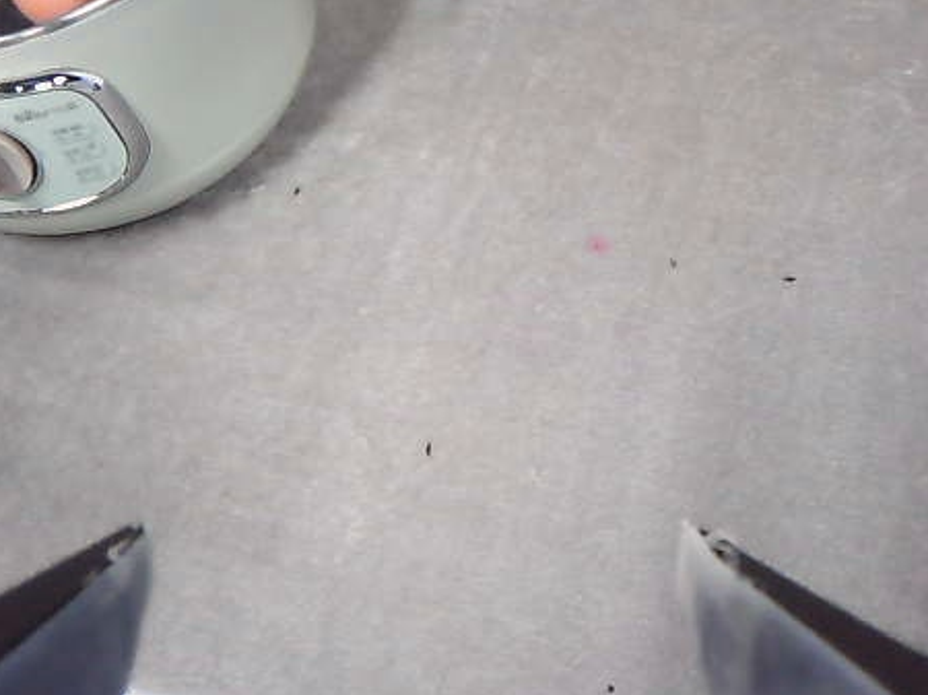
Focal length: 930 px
Question: If I want the jaws centered on the egg at <60, 1> vertically in the wrist view, how far up or down do I go?
Answer: up: 7.5 centimeters

Question: Is the target, the egg at <60, 1>, left or right of where the fingers are?
Answer: left

Question: How far forward of the tool tip is the egg at <60, 1>, along the tool axis?
Answer: 27.4 centimeters

